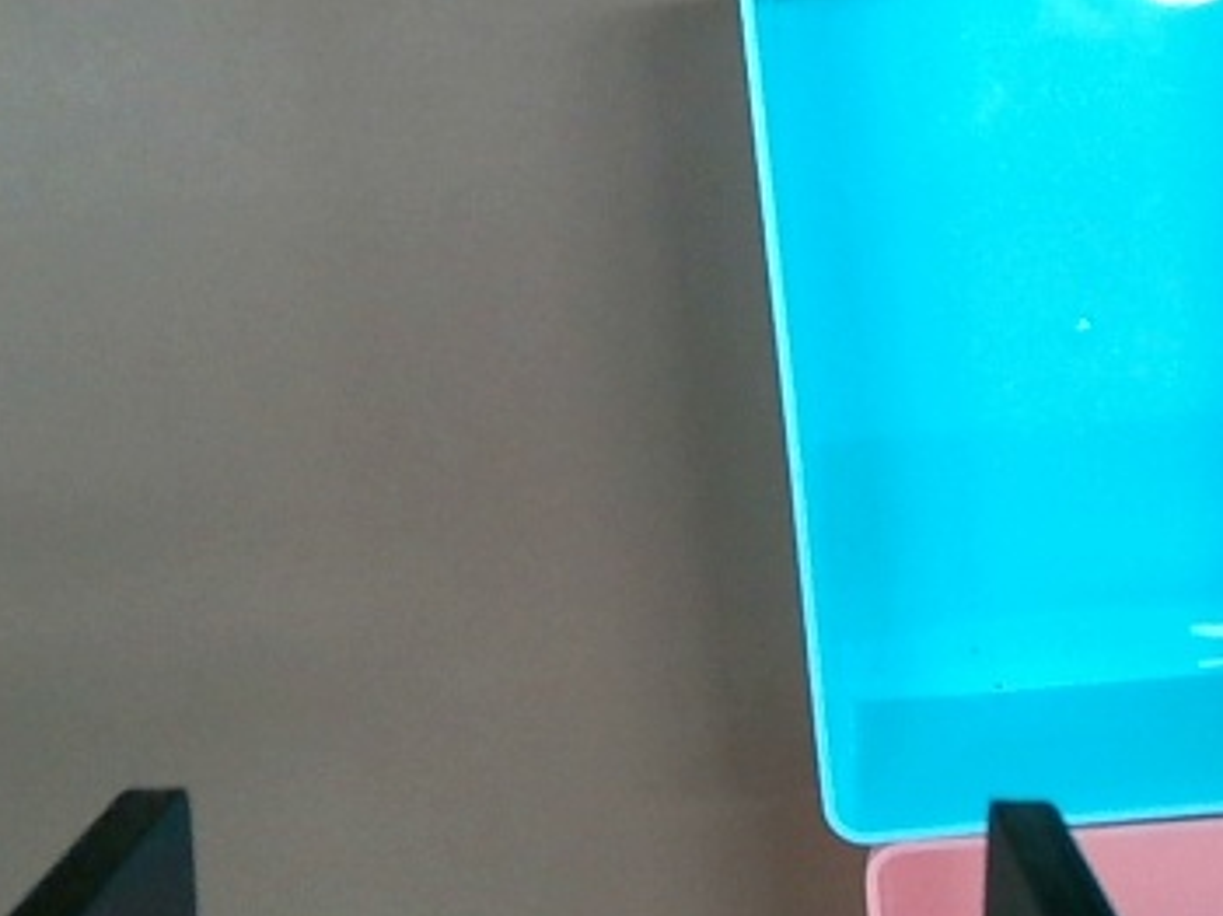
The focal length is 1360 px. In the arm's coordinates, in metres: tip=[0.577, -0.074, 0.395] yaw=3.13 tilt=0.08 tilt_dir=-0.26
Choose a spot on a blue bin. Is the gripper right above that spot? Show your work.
Blue bin: pixel (1137, 333)
Going straight down, the gripper lands at: (726, 388)
Offset right in the picture ≈ 0.167 m
Offset up in the picture ≈ 0.023 m
Picture right, in the arm's axes = (cos(yaw), sin(yaw)) = (cos(3.13), sin(3.13)) = (-1.000, 0.012)
Picture up, in the arm's axes = (-sin(yaw), cos(yaw)) = (-0.012, -1.000)
Move = offset right × picture right + offset up × picture up = 0.167 × (-1.000, 0.012) + 0.023 × (-0.012, -1.000) = (-0.167, -0.021) m
Goal = tip + move = (0.577, -0.074) + (-0.167, -0.021) = (0.410, -0.095) m
Length of the move = √((-0.167)² + (-0.021)²) = 0.168 m
Lined up (within 0.02 m)? 0.168 ≥ 0.02, so no
